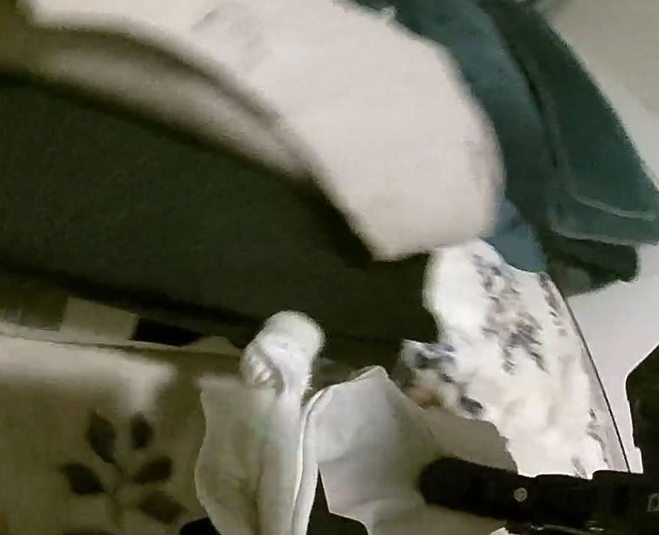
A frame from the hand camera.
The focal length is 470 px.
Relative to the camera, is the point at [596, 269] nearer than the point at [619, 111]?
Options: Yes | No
Yes
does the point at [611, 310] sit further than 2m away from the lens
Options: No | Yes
No
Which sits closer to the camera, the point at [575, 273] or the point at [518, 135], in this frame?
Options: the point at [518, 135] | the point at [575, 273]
the point at [518, 135]
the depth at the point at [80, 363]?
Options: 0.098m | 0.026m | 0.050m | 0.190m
0.190m
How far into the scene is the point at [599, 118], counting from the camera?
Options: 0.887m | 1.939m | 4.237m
0.887m
